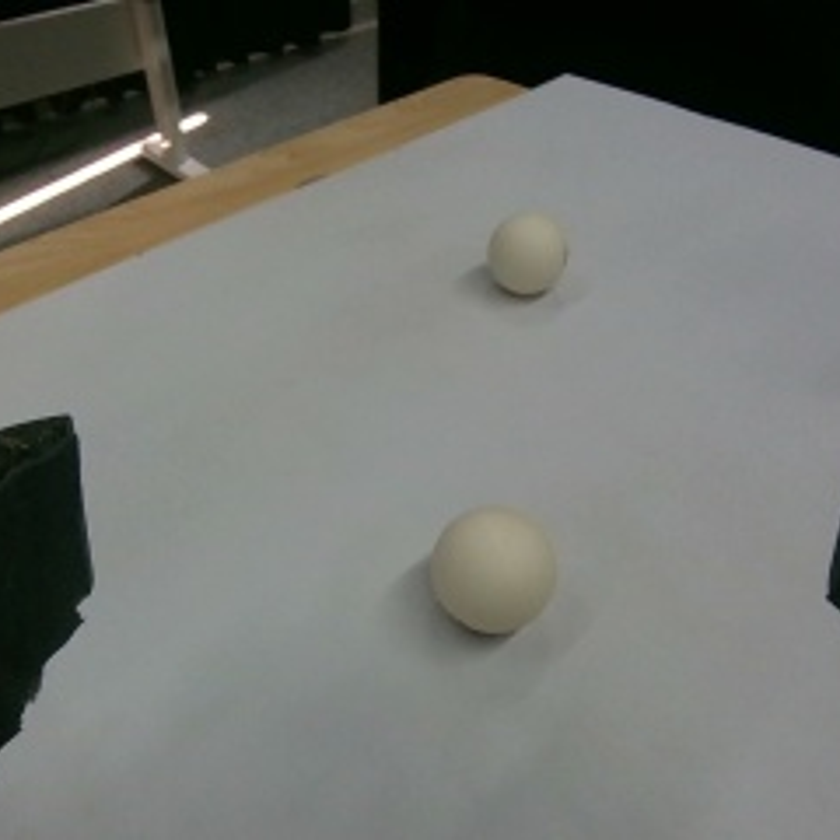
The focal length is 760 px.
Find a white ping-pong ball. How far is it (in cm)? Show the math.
Pixel: (495, 568)
Edge pixels: (493, 505), (493, 631)
Apparent span = 631 - 505 = 126 px
Real span ≈ 3.8 cm
Depth = focal length × real span / apparent span = 760 × 3.8 / 126 = 22.9 cm
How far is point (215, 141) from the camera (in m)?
2.081
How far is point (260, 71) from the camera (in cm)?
245.8
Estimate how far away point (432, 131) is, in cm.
58.9
